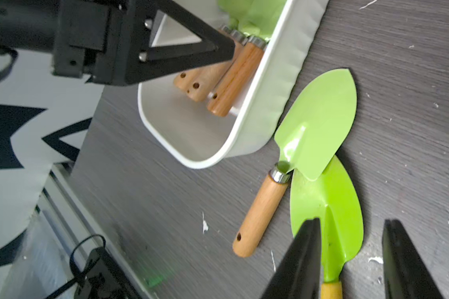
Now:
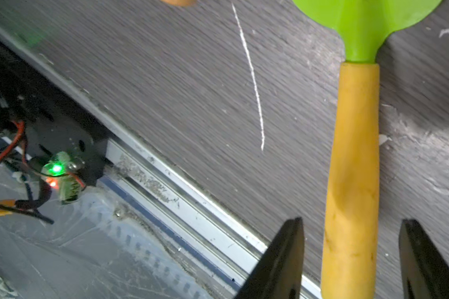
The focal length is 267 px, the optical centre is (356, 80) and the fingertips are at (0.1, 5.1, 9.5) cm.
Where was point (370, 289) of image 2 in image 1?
out of view
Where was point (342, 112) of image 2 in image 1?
out of view
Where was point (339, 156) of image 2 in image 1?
out of view
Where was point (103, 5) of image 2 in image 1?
[203, 256]
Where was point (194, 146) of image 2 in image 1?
out of view
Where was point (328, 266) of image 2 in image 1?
out of view
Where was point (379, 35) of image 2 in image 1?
[339, 265]
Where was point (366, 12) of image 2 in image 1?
[331, 253]
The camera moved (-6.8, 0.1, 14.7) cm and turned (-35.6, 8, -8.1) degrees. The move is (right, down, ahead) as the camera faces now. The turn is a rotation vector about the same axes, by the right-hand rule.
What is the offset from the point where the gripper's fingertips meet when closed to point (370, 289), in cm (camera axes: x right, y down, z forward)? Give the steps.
Match in image 1: out of view, so can't triangulate
Depth ≈ 11.4 cm
Right of the camera ≈ 0.6 cm
Down from the camera ≈ 8.3 cm
Offset = (right, down, depth) − fingertips = (0.6, 8.3, 11.4) − (0.1, 5.1, 9.5) = (0.5, 3.2, 1.9) cm
Would the fingertips close on that exact spot? no
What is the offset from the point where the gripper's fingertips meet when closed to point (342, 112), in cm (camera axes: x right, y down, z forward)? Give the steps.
Match in image 1: out of view, so can't triangulate
Depth ≈ 10.9 cm
Right of the camera = (x − centre x) × depth ÷ focal length = (342 − 356) × 10.9 ÷ 267 = -0.6 cm
Down from the camera = (y − centre y) × depth ÷ focal length = (112 − 80) × 10.9 ÷ 267 = 1.3 cm
Offset = (right, down, depth) − fingertips = (-0.6, 1.3, 10.9) − (0.1, 5.1, 9.5) = (-0.7, -3.8, 1.4) cm
Would the fingertips close on that exact spot? no
